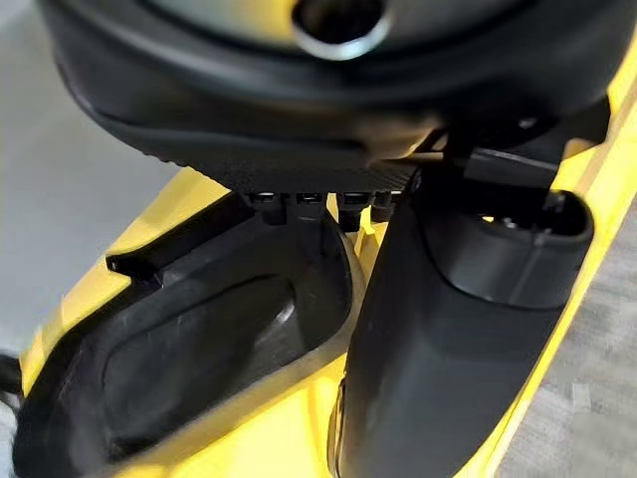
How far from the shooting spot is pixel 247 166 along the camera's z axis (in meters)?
0.07

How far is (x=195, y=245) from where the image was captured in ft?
1.06

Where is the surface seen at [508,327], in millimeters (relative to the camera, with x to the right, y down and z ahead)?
(33, 15, 57)

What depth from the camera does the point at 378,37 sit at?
41mm

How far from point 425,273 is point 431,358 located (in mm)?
19

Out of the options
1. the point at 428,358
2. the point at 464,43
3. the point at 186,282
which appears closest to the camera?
the point at 464,43

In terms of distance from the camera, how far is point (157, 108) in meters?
0.05

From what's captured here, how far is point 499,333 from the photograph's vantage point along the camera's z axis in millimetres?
58

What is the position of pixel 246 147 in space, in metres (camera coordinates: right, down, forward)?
(-0.018, -0.020, 0.061)

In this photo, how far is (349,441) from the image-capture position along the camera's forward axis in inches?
3.56

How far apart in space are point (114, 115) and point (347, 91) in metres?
0.04

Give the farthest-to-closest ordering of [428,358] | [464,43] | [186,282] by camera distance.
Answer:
1. [186,282]
2. [428,358]
3. [464,43]

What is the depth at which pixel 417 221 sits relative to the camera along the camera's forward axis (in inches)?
2.39

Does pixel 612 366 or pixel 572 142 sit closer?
pixel 572 142

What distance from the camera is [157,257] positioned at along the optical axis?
326 mm

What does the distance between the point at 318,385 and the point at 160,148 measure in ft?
0.40

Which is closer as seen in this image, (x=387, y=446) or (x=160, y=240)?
(x=387, y=446)

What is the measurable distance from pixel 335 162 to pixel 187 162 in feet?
0.12

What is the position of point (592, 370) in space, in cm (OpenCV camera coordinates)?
(48.2, 23.0, 55.7)

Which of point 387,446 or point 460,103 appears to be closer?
point 460,103

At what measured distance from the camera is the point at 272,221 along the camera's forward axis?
0.14 meters

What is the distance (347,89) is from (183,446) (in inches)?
7.40

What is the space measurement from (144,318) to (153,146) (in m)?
0.30
